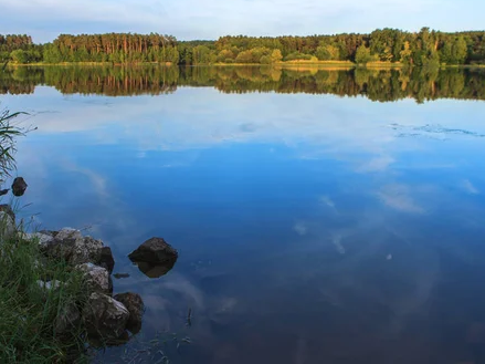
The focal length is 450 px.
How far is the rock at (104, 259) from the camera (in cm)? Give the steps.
Opposite edges: (109, 246), (109, 272)
Physical span ≈ 36.3 cm
Span in the image = 272 - 246 = 26 px
Depth = focal length × physical span / span in the image = 450 × 36.3 / 26 = 628.3 cm
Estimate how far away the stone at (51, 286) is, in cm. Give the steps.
Opposite edges: (36, 283), (63, 283)
Physical span ≈ 27.2 cm
Span in the image = 63 - 36 = 27 px
Depth = focal length × physical span / span in the image = 450 × 27.2 / 27 = 453.3 cm
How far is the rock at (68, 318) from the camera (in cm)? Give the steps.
Opposite edges: (74, 302), (57, 334)
Physical span ≈ 35.5 cm
Span in the image = √((74 - 57)² + (334 - 302)²) = 36 px
Depth = focal length × physical span / span in the image = 450 × 35.5 / 36 = 443.8 cm
